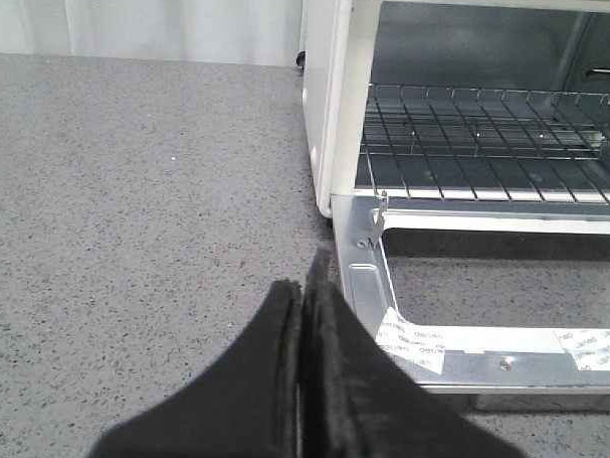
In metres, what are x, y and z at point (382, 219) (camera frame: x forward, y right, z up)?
(0.347, 0.055, 0.006)

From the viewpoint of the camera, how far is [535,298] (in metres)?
0.357

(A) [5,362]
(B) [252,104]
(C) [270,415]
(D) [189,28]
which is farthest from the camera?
(D) [189,28]

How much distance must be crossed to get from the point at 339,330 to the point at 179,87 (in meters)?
0.591

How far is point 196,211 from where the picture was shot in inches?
16.43

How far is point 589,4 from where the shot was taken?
28.1 cm

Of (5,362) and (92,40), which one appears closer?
(5,362)

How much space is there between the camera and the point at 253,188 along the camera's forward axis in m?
0.450

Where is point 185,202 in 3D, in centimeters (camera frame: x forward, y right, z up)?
(42.7, -10.3, 2.3)

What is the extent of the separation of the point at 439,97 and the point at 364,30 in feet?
0.982

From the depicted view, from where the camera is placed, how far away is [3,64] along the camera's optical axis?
2.108 ft

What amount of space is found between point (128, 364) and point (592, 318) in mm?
306

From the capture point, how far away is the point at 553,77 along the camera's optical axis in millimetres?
560

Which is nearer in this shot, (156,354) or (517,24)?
(156,354)

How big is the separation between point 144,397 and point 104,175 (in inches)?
9.49

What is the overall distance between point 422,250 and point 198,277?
0.573 feet

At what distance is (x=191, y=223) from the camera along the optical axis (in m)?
0.403

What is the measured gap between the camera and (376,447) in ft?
0.189

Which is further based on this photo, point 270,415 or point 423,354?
point 423,354

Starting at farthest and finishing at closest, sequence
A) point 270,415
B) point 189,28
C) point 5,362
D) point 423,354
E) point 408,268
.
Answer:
point 189,28 > point 408,268 > point 5,362 > point 423,354 > point 270,415

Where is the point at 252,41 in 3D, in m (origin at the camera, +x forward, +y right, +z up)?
(0.687, -0.074, 0.264)

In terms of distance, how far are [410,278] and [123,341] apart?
7.91 inches

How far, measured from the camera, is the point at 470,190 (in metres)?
0.411
